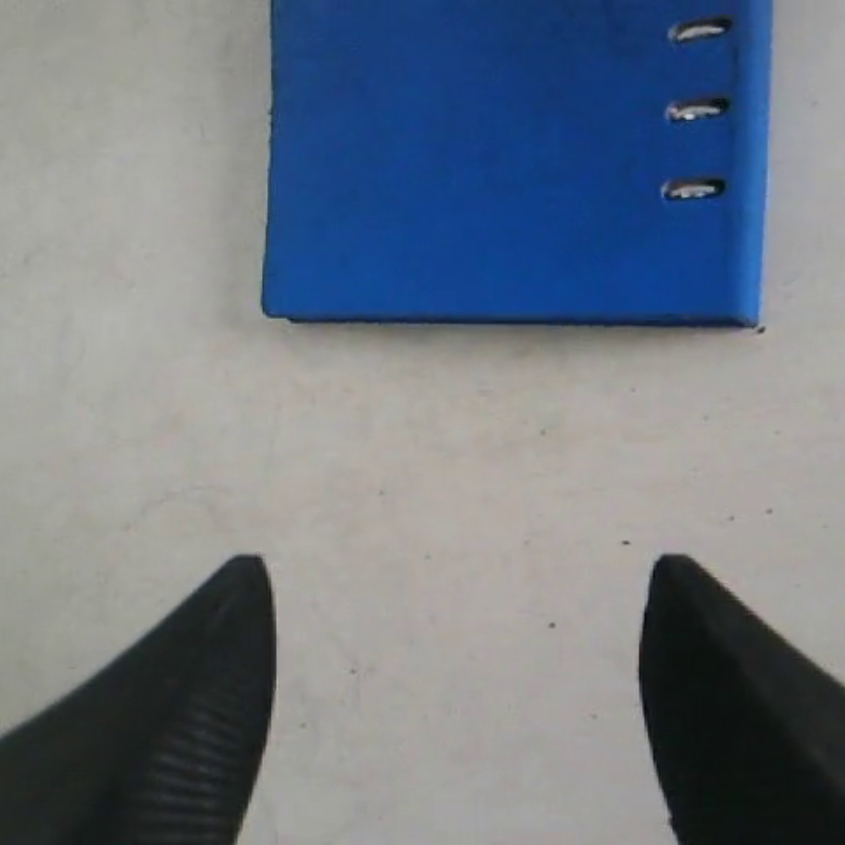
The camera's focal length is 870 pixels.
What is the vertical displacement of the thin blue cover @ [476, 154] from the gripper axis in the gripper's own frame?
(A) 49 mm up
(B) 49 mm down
(A) 49 mm up

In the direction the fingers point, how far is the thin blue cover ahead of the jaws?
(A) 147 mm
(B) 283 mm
(A) 147 mm

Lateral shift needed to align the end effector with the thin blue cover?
7 mm to the right

